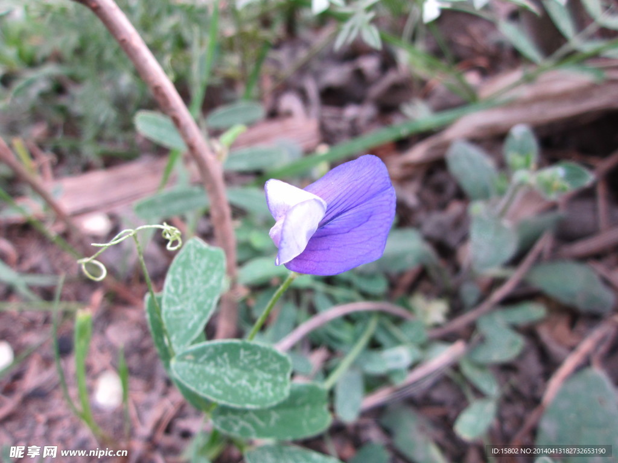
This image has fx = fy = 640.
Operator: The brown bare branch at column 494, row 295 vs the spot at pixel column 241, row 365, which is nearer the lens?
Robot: Should be the spot at pixel column 241, row 365.
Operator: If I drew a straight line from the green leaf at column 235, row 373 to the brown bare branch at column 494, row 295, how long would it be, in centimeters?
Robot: I'd say 10.7cm.
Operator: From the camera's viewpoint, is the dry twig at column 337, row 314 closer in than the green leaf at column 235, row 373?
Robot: nope
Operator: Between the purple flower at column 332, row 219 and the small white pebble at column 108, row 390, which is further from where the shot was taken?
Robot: The small white pebble is farther.
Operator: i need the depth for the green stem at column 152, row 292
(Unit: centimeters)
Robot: Estimated at 13.7cm.
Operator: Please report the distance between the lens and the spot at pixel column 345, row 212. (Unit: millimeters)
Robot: Looks like 127mm.
